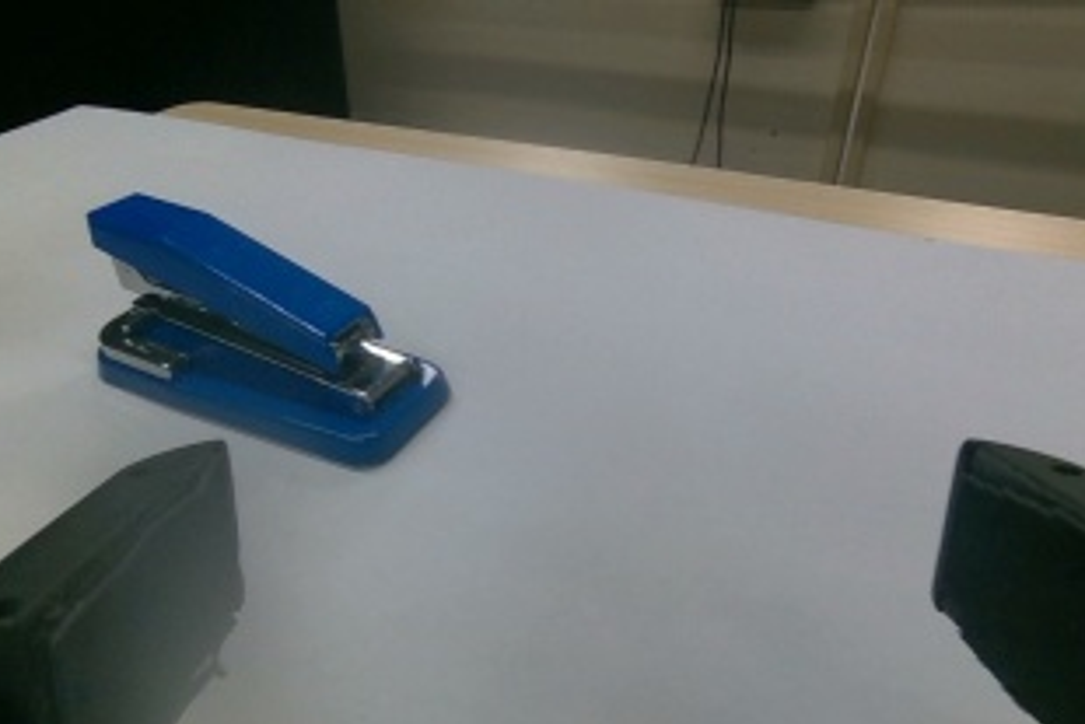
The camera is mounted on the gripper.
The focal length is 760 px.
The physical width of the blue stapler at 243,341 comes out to 5.7cm.
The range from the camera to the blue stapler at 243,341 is 25.6cm.
